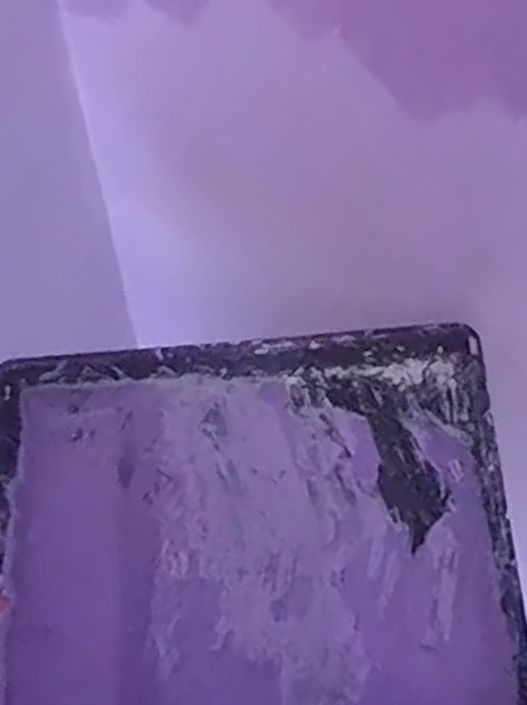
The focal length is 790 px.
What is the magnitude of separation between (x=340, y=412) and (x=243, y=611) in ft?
0.510

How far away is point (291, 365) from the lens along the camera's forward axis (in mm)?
589

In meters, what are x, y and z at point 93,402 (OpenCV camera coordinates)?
(-0.129, 0.038, 0.600)

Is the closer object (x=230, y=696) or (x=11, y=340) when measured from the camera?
(x=230, y=696)

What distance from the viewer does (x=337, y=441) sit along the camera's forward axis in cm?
56.4

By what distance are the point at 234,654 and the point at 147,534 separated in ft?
0.344

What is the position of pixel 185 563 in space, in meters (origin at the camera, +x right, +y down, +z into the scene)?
(-0.054, 0.147, 0.545)

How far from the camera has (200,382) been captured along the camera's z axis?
592 millimetres

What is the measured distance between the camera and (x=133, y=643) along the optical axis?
1.737ft

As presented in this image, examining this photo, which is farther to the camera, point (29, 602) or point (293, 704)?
point (29, 602)

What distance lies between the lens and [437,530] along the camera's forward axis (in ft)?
1.714

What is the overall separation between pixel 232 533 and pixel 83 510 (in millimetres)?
112

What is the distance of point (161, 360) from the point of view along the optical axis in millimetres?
573

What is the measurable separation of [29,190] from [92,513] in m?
0.231

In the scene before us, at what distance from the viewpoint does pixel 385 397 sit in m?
0.571

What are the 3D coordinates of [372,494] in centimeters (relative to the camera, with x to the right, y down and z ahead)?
(7.6, 9.9, 54.5)

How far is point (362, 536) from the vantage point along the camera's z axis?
1.746ft

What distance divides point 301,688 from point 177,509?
0.148 meters

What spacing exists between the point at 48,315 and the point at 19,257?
4.9 cm

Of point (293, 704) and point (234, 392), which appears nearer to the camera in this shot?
point (293, 704)

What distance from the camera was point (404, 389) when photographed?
57.0cm
